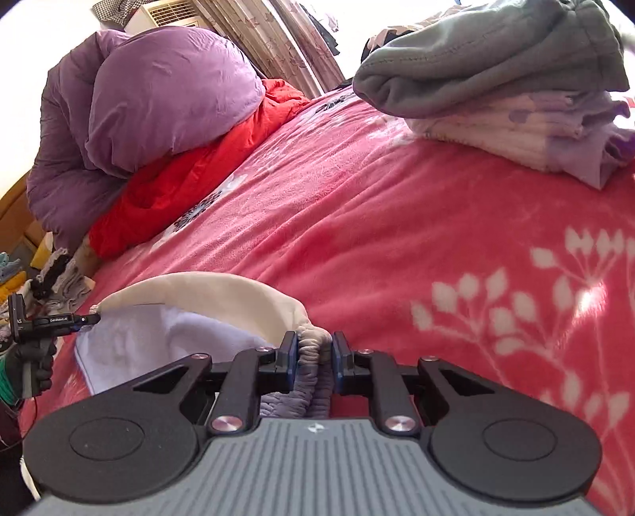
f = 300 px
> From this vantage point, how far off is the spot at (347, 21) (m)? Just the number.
2.186
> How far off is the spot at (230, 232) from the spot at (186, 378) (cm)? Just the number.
27.7
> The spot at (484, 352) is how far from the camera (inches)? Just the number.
4.5
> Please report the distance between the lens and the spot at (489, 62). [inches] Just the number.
5.2
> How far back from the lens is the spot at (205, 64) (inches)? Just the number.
20.2
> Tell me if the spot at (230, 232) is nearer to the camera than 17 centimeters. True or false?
False
